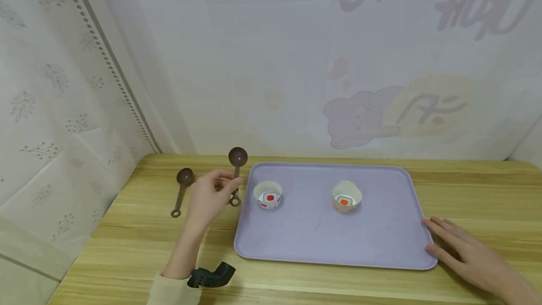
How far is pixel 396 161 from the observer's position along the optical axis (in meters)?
0.650

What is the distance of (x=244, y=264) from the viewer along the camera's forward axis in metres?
0.458

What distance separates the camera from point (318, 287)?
1.378ft

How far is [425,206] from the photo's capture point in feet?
1.739

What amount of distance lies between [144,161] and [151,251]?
0.936ft

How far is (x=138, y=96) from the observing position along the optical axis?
553 millimetres

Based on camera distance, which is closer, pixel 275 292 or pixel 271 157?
pixel 275 292

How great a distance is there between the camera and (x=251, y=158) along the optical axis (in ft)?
2.193

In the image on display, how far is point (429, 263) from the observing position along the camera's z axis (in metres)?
0.440

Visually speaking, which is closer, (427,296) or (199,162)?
(427,296)

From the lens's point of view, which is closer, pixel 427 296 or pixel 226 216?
pixel 427 296

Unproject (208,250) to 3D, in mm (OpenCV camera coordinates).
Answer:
(-121, 213, 484)

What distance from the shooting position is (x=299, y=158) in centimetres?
66.5

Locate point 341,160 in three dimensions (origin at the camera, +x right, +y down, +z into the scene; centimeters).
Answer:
(18.1, 2.4, 65.1)

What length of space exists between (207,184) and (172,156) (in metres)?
0.312

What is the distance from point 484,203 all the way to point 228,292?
0.562 metres

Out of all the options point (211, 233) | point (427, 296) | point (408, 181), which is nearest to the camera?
point (427, 296)

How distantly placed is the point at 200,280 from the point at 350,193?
13.36 inches

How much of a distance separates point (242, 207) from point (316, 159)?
0.240 m

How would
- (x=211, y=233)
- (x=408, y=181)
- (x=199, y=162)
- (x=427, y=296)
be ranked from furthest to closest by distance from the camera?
(x=199, y=162)
(x=408, y=181)
(x=211, y=233)
(x=427, y=296)

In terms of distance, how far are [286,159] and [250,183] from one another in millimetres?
125

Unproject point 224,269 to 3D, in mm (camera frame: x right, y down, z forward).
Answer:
(-71, 199, 378)

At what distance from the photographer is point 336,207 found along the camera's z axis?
21.05 inches
